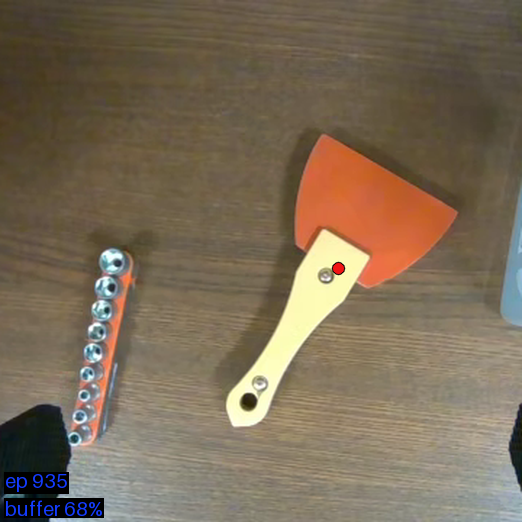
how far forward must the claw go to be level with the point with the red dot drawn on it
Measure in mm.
184 mm
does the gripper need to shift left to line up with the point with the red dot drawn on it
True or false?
False
